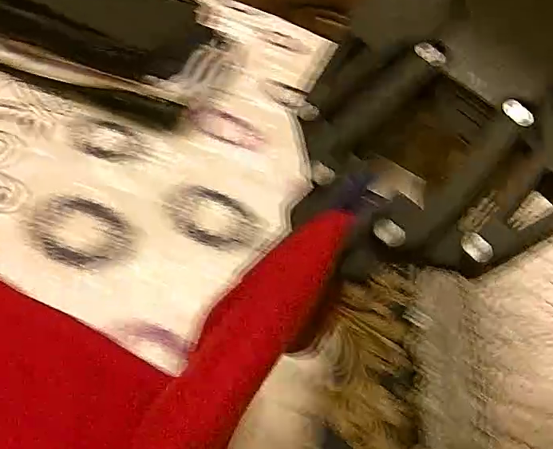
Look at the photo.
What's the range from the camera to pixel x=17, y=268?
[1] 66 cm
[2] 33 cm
2
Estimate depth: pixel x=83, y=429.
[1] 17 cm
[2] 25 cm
2
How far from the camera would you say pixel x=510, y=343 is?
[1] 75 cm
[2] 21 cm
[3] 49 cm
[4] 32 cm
1
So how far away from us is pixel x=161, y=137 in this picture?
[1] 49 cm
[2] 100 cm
1
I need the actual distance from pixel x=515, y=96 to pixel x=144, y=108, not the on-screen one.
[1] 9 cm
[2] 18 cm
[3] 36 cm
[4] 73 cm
3
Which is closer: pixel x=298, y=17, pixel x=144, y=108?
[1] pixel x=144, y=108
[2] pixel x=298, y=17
1
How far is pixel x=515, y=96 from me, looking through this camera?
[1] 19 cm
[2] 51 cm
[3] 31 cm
1
